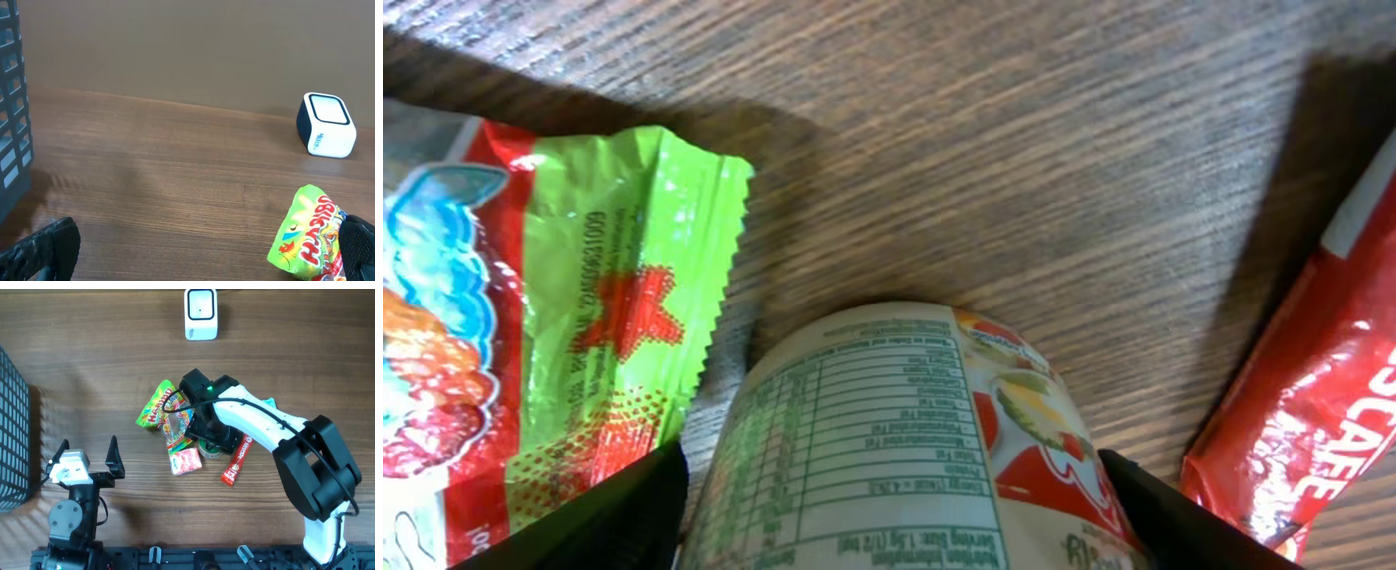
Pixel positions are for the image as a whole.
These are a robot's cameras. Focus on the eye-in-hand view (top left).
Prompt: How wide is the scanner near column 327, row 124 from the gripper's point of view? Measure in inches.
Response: Around 4.5 in, I'd say.

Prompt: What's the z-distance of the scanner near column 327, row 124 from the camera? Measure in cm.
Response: 47.4 cm, roughly.

